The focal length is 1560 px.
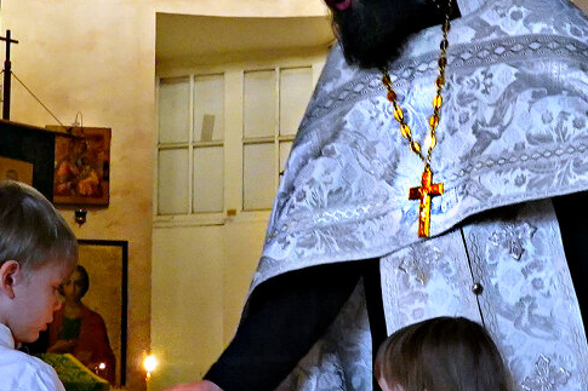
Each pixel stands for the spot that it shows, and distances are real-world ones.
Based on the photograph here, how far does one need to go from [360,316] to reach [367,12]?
0.65 meters

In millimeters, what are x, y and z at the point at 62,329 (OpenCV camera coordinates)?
(-1845, 1072, 12375)

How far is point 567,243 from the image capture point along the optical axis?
10.4 feet

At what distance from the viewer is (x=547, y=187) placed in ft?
9.82

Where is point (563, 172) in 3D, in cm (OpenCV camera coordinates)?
(52, -4, 300)

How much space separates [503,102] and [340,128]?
368mm

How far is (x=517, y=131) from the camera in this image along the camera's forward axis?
309 cm

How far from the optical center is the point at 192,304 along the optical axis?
1448 centimetres

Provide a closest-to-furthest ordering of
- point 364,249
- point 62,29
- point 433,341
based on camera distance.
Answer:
point 433,341 → point 364,249 → point 62,29

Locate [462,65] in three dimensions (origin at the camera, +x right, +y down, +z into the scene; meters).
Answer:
(0.35, -0.27, 3.21)

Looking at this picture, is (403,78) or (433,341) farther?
(403,78)

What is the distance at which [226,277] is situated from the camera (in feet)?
47.2

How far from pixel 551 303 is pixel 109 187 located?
10468 millimetres

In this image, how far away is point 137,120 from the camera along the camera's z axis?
13.5 m

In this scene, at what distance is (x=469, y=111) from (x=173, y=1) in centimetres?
1077

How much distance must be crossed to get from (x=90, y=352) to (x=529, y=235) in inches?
389

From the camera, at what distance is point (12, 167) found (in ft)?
39.6

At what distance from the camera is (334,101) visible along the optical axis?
11.0ft

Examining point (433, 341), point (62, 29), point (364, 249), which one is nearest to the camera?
point (433, 341)

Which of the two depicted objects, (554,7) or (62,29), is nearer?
(554,7)

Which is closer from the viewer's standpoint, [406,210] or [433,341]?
[433,341]

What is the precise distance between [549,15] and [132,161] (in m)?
10.5

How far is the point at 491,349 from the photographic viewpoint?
2.72 meters
